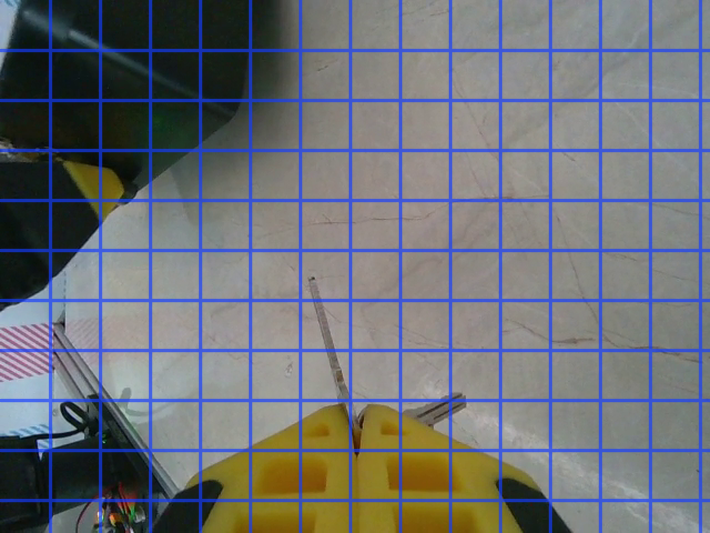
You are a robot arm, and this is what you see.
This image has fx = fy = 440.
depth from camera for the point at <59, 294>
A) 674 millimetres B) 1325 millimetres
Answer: A
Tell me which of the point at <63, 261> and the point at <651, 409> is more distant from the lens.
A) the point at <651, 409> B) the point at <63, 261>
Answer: B
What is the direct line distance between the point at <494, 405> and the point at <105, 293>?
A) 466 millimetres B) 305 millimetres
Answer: A
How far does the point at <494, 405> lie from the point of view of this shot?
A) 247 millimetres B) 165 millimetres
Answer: B
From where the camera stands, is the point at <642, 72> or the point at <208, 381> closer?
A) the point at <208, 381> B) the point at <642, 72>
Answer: B
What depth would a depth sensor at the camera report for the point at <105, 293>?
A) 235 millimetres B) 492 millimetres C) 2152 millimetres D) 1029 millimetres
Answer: B
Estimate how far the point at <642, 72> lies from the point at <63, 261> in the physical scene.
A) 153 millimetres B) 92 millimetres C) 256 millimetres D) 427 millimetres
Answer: C
